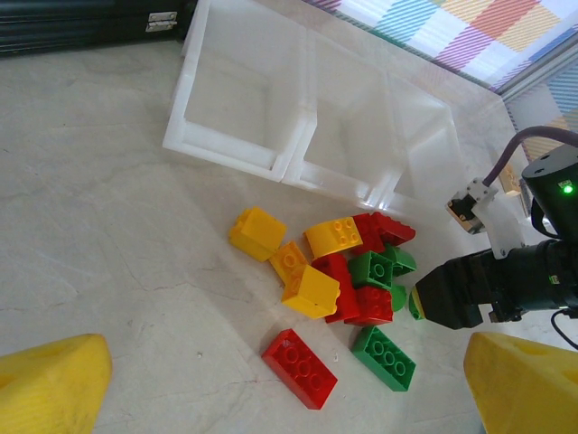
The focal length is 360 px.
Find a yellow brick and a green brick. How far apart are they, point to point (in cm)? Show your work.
Yellow brick: at (257, 232), depth ≈ 32.3 cm
Green brick: at (376, 352), depth ≈ 35.6 cm
Difference across the image ≈ 16.9 cm
Depth difference = 35.6 - 32.3 = 3.3 cm
Total distance = sqrt(difference across the image^2 + depth difference^2) = sqrt(16.9^2 + 3.3^2) = 17.2 cm
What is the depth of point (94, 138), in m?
0.31
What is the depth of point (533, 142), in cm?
82.0
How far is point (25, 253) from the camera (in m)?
0.26
